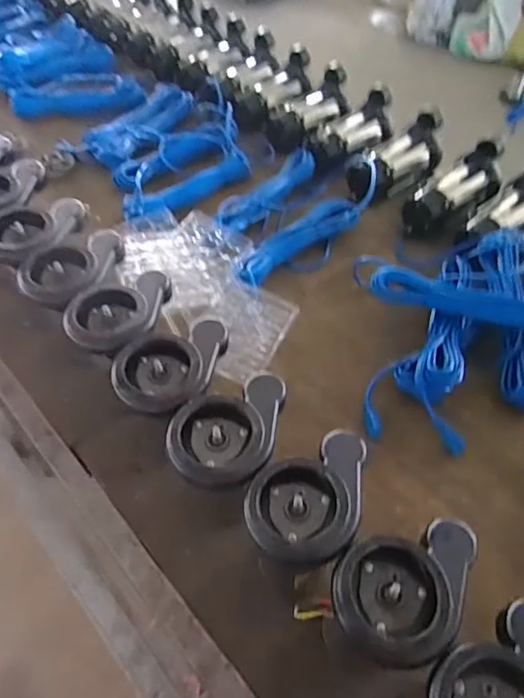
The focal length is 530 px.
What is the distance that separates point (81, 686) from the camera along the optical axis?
1.371m

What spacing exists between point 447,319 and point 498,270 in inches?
6.94

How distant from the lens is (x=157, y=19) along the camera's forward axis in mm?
1837

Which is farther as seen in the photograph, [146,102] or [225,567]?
[146,102]

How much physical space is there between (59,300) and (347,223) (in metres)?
0.636

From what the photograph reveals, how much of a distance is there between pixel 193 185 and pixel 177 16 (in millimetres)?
929

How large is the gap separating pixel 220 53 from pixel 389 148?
71.5cm

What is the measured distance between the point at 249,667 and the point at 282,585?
10.7 cm

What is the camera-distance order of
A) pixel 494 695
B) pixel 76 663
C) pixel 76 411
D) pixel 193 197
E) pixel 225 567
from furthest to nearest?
pixel 76 663, pixel 193 197, pixel 76 411, pixel 225 567, pixel 494 695

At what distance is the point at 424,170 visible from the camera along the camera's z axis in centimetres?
128.7

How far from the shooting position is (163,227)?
112.7cm

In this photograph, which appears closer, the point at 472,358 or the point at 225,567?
the point at 225,567

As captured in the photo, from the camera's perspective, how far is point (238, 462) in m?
0.613

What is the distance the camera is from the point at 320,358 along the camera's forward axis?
94.5 centimetres

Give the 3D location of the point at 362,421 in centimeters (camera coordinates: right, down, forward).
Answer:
(16.4, 11.8, 85.5)

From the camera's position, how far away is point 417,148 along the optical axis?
1.296 meters

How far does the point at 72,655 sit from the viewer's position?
4.607ft

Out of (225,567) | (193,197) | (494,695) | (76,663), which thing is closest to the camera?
(494,695)

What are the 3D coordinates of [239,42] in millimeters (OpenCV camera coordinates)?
(-70, -953, 1625)

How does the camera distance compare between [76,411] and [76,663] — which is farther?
[76,663]

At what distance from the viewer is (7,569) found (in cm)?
144.5

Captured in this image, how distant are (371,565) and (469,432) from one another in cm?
44.4

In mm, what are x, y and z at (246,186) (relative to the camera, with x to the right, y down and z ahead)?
(-37, -388, 1256)
